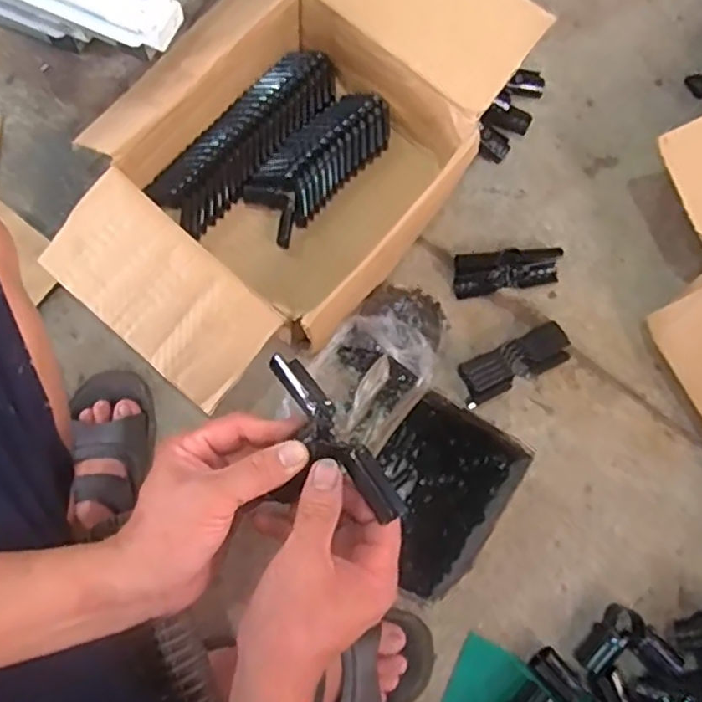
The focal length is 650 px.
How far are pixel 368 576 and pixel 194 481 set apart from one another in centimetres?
11.8

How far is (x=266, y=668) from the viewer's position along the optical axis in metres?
0.377

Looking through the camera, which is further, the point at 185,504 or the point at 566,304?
the point at 566,304

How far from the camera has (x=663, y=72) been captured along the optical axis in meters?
0.918

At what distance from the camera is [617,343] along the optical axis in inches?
32.89

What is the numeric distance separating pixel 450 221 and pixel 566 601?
468 mm

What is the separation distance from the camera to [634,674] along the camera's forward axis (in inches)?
29.39

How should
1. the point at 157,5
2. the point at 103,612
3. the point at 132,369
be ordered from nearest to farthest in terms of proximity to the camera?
the point at 103,612 < the point at 157,5 < the point at 132,369

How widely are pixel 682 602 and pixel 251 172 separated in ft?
2.338

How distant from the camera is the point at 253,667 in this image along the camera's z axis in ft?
1.245

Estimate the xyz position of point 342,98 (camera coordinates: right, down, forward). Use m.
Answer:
(-0.012, -0.331, 0.833)

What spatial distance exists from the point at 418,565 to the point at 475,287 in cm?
33.5

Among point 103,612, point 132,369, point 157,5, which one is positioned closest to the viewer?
point 103,612

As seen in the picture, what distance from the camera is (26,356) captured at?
0.431 meters

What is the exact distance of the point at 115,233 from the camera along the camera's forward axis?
0.679 m

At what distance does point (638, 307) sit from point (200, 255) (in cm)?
55.3

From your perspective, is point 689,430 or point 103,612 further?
point 689,430

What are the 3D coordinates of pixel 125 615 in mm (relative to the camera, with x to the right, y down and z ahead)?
(-138, 160, 398)

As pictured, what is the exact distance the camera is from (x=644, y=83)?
0.913 m

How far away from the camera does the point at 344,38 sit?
0.783 m

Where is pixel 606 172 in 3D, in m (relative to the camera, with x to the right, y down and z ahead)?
(0.338, -0.239, 0.881)

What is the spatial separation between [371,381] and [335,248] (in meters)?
0.176
